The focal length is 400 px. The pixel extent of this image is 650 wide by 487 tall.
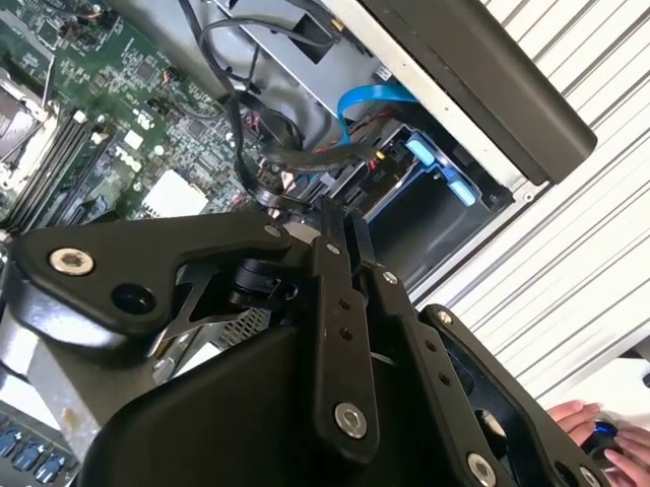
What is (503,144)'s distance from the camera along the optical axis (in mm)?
192

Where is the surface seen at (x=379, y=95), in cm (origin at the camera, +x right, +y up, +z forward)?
(2.7, 7.0, 19.4)

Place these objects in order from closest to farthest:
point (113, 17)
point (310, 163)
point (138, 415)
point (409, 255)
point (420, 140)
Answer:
point (138, 415) → point (310, 163) → point (420, 140) → point (409, 255) → point (113, 17)

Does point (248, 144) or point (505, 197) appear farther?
point (248, 144)

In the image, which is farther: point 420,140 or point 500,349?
point 500,349

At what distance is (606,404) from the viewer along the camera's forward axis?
56.5 cm

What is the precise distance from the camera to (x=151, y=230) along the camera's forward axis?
89 millimetres

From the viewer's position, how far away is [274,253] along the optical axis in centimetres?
10.8

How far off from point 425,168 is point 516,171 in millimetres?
58

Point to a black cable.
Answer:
[306, 156]

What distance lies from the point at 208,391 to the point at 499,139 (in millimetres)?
177

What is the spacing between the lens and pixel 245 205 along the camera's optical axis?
14.25 inches

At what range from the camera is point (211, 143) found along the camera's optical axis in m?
0.35

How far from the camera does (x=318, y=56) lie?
246 millimetres

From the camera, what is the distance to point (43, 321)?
0.216 ft

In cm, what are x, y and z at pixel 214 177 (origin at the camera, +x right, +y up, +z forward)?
(-9.6, 5.7, 35.6)

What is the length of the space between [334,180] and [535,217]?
0.23 meters

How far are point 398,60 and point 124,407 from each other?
0.571ft
